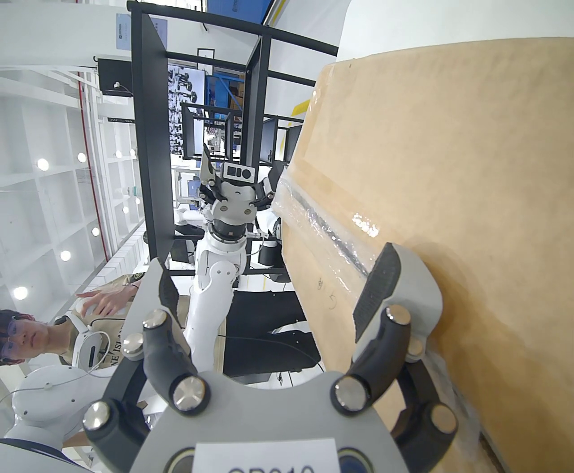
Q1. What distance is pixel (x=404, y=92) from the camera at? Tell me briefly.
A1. The range from the camera to pixel (x=404, y=92) is 12.2 cm.

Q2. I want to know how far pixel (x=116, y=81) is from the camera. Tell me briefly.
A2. The depth of pixel (x=116, y=81) is 272.1 cm.

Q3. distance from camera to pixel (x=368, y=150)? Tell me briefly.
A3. The depth of pixel (x=368, y=150) is 15.0 cm.

